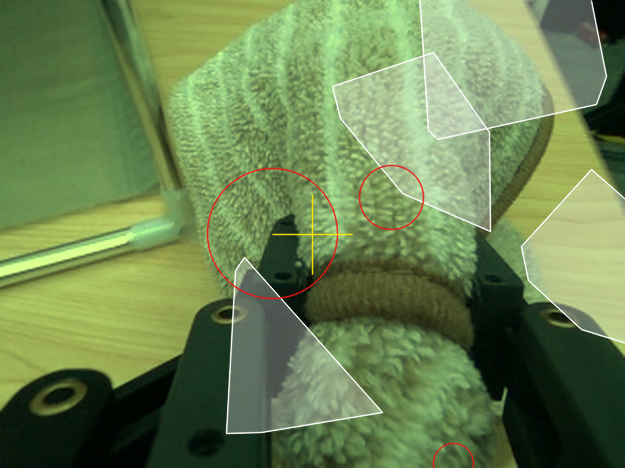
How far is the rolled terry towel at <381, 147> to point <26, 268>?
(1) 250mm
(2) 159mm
2
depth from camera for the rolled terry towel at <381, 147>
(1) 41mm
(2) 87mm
2
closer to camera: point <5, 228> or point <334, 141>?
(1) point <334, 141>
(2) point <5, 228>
1
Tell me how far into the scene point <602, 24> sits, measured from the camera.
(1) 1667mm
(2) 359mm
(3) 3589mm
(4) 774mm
1
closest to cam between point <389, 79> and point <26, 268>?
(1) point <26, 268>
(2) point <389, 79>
2
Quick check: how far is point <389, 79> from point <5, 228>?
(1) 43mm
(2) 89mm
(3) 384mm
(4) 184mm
4
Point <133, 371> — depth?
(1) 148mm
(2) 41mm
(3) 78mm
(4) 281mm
1
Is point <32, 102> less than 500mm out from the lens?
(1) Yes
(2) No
1
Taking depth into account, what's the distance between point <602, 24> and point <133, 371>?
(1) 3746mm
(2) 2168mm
2
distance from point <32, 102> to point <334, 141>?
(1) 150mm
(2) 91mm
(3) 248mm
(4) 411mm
3
